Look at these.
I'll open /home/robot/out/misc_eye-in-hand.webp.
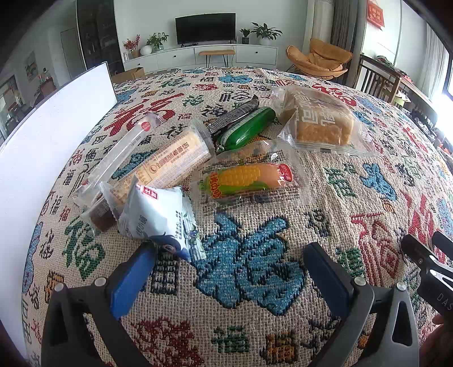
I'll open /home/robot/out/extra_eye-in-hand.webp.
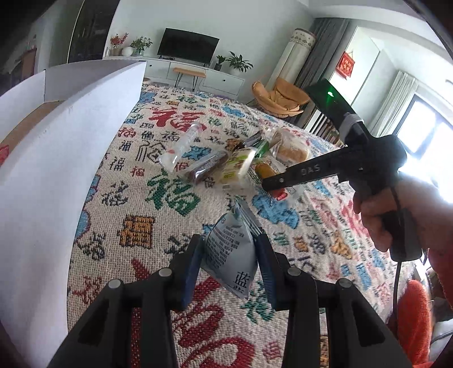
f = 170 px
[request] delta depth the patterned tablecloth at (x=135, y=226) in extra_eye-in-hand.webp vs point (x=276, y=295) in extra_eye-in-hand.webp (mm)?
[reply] 87
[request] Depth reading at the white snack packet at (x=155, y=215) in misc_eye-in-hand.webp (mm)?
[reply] 87
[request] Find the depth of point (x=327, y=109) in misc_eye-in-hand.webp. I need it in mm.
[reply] 144
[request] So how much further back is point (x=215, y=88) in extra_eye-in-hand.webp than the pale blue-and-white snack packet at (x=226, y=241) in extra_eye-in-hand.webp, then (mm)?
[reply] 2302
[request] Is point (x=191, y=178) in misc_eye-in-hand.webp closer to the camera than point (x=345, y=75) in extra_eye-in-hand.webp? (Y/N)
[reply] Y
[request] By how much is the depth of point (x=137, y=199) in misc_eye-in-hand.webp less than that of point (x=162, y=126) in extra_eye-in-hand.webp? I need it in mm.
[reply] 208
